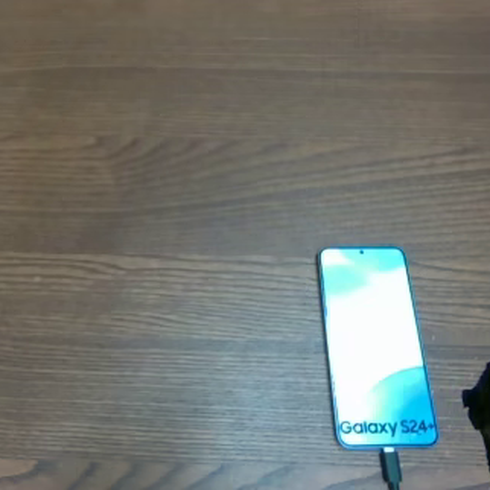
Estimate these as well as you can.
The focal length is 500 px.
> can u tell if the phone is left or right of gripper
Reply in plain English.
To line up with the phone, the gripper must shift right.
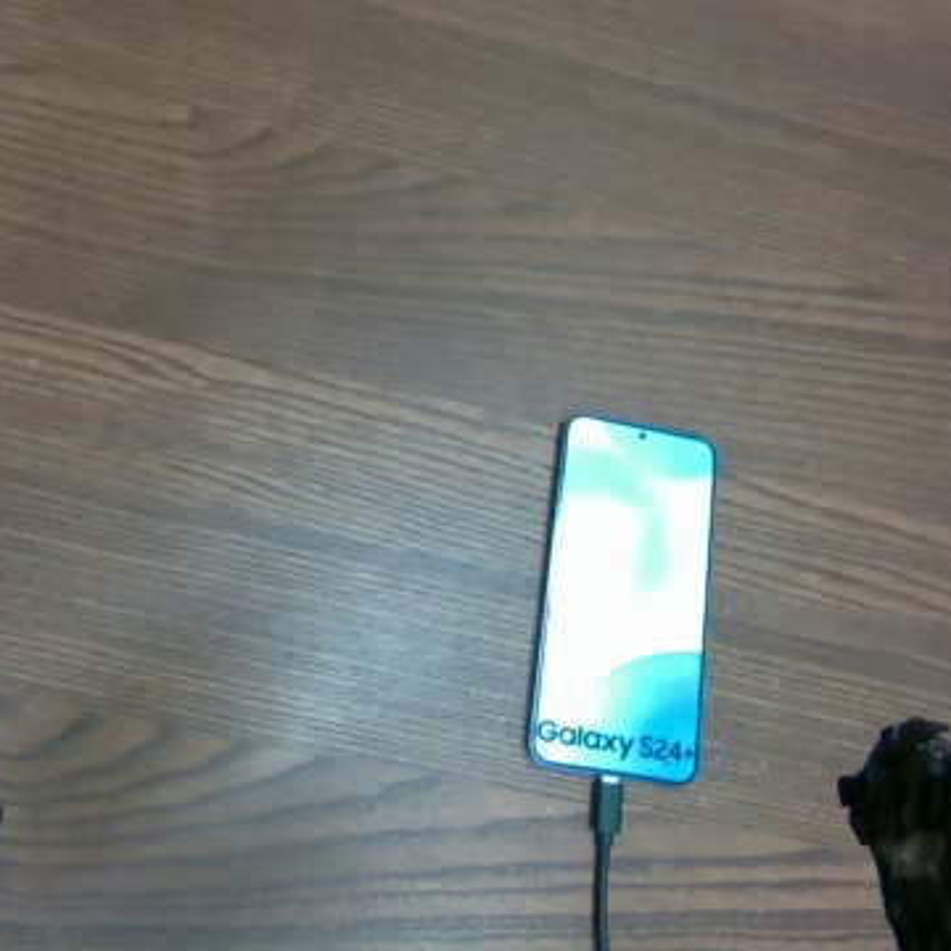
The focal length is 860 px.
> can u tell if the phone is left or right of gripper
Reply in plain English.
To line up with the phone, the gripper must shift right.
